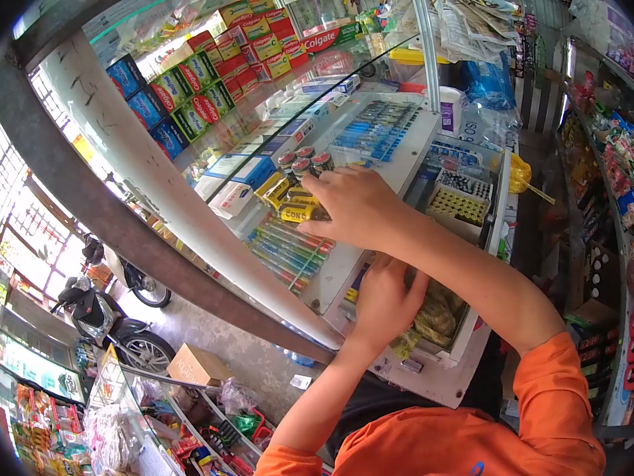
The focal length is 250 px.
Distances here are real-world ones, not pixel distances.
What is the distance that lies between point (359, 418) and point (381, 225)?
45.8 cm

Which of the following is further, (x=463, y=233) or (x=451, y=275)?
(x=463, y=233)

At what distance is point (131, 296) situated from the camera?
2.35 metres

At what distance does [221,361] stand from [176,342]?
46.8 cm

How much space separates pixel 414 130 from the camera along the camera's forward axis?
45.8 cm

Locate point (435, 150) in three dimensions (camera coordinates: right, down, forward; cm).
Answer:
(27.8, -20.6, 50.0)

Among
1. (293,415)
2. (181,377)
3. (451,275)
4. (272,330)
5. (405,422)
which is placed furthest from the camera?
(181,377)

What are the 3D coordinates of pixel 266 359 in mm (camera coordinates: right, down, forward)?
(-327, 770, 1399)

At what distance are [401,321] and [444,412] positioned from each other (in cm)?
28.4

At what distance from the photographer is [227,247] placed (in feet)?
0.52

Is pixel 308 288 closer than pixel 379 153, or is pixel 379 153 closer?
pixel 308 288

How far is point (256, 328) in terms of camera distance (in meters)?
0.17

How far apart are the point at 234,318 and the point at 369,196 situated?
0.18 metres

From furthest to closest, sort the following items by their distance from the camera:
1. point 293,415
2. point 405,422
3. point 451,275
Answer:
point 405,422
point 293,415
point 451,275

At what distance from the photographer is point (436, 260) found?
0.22m

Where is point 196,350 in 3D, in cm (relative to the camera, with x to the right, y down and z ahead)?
(-80.8, 74.0, 135.4)

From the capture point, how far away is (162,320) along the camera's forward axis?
1.74 m

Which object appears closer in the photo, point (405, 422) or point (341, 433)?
point (405, 422)

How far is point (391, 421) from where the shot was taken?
0.35 m

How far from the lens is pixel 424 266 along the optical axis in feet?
0.75

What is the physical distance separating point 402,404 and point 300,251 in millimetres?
410

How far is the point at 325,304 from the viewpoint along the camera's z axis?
31.3cm

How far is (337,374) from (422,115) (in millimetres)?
552
